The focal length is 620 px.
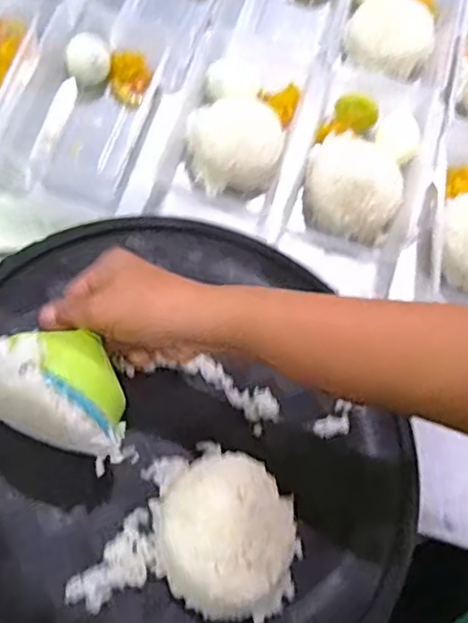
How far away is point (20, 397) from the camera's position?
35.1 centimetres

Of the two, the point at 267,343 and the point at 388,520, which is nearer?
the point at 267,343

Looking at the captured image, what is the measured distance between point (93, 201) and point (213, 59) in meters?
0.181

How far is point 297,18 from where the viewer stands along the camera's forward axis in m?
0.622

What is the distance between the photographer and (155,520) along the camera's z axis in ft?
1.373

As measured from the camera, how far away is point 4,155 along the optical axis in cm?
57.4

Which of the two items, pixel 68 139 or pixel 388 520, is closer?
pixel 388 520

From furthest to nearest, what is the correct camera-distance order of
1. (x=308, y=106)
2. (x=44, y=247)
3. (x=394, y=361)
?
(x=308, y=106) > (x=44, y=247) > (x=394, y=361)

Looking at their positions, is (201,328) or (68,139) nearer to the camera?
(201,328)

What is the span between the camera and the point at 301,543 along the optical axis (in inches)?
17.39

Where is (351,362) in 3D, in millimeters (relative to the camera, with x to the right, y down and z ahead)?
(66, 27, 356)

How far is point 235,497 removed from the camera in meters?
0.391

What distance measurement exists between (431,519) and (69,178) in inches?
16.88

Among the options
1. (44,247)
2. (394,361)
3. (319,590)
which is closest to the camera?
(394,361)

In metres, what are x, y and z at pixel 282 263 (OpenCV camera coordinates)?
(0.043, -0.044, 0.553)

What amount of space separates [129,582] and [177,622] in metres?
0.037

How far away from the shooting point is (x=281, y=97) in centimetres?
58.4

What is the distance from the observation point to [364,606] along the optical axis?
0.423 metres

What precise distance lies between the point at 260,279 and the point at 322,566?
0.221 metres

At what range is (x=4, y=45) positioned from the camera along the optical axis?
23.02 inches

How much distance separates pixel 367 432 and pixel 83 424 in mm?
229

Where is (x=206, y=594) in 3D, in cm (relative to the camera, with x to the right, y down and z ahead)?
(-1.6, 16.0, 38.2)

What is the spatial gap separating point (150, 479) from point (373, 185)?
0.971 ft
